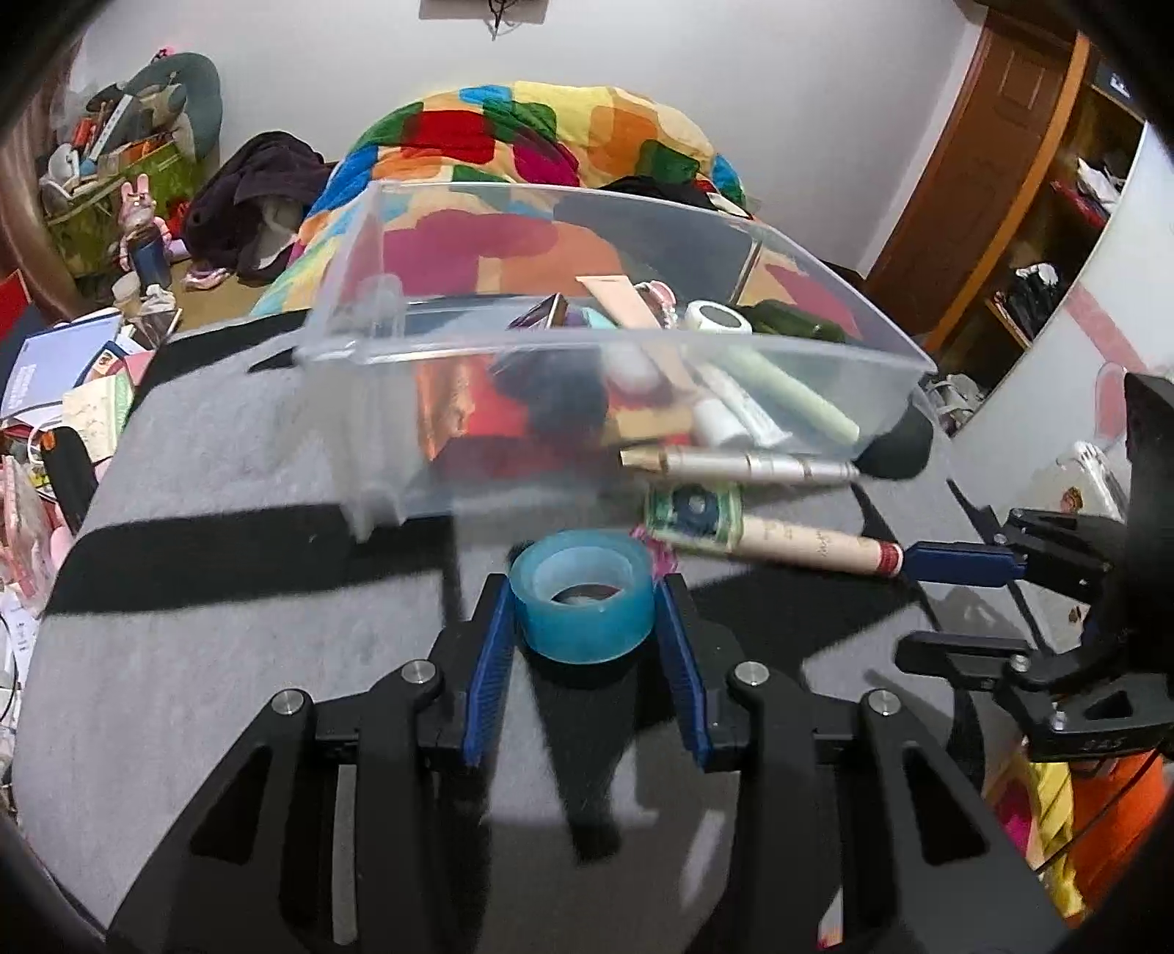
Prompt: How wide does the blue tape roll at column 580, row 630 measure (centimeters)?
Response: About 3.5 cm.

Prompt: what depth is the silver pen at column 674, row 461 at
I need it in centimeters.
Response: 15.6 cm, roughly.

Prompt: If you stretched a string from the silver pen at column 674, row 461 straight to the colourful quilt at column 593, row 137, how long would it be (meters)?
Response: Estimated: 0.805 m.

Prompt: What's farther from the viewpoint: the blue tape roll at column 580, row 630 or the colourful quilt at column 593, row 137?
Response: I'd go with the colourful quilt.

